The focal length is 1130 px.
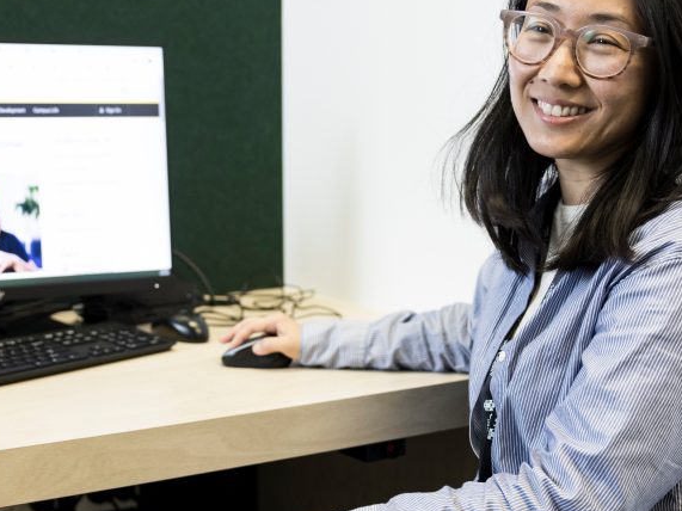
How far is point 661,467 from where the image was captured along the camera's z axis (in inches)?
38.3

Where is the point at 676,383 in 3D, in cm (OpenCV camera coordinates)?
(28, 11, 97)

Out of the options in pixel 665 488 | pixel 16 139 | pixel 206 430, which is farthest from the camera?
pixel 16 139

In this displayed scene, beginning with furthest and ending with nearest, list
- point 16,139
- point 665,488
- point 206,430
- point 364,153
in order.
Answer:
point 364,153
point 16,139
point 206,430
point 665,488

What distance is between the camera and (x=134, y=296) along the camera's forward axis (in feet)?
5.73

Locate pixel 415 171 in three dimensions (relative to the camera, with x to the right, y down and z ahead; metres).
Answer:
(0.11, -0.13, 1.80)

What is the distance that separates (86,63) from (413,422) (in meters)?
0.70

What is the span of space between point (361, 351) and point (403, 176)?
427 mm

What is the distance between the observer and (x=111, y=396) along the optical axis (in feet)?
4.35

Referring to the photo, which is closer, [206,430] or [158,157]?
[206,430]

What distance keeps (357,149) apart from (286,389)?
25.4 inches

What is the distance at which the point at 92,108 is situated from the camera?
1.63 meters

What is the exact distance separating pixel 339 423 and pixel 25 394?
15.0 inches

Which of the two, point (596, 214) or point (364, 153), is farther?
point (364, 153)

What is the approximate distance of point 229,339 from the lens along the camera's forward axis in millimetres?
1572

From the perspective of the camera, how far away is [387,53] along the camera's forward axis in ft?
6.03

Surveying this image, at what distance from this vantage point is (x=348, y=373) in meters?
1.48

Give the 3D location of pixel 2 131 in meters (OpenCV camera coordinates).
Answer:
(-0.47, -0.17, 1.57)

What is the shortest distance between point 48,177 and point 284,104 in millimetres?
616

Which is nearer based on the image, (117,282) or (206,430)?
(206,430)

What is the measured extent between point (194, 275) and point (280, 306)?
0.20m

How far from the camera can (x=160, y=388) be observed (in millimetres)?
1377

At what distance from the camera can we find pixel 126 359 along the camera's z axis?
1.52 m
